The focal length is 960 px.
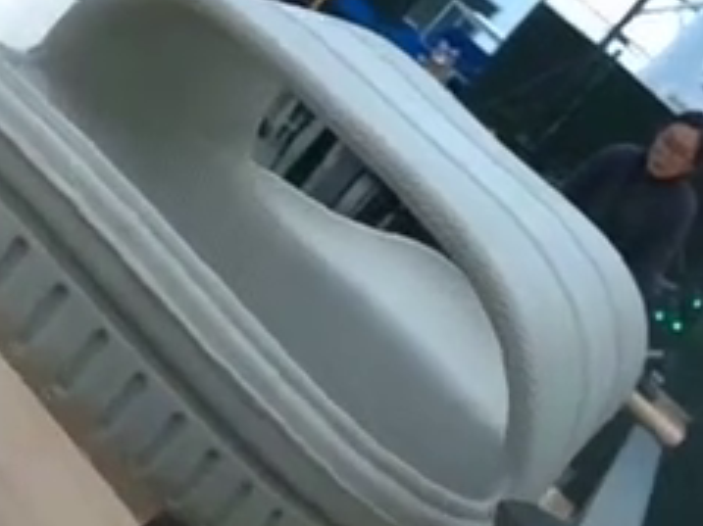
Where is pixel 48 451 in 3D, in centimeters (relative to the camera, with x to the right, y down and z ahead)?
(-12.8, 7.9, 38.9)

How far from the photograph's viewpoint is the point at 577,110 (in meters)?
3.32

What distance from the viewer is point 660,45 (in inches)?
136.20

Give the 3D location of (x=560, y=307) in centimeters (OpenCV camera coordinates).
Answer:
(2.6, 0.6, 12.4)

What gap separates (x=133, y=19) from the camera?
13.1 cm

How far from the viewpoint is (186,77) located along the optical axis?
0.461 ft

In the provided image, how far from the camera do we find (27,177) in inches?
4.04

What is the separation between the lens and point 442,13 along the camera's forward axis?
337.7cm

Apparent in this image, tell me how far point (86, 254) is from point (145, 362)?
1.3 cm

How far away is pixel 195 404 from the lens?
0.333 ft

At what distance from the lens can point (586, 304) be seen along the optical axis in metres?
0.14

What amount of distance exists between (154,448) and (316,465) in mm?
18

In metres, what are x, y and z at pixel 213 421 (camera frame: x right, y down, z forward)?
(-0.015, 0.017, 0.101)

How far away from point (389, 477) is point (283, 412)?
0.047 ft

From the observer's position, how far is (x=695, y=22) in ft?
11.30
